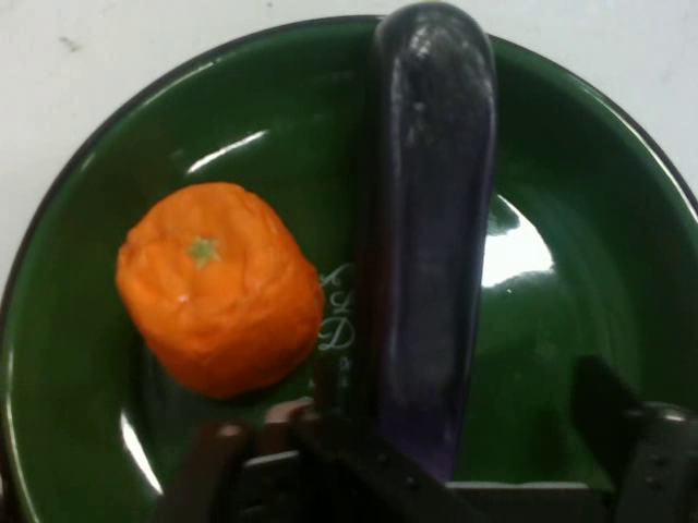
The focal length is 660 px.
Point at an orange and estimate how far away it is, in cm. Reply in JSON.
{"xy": [217, 287], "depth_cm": 18.2}
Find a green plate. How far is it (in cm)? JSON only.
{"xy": [589, 316], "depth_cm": 22.2}
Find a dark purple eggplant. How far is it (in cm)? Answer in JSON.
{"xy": [428, 229], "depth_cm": 18.6}
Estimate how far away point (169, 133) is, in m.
0.23
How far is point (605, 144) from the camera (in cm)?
21.4
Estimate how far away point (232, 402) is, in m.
0.22
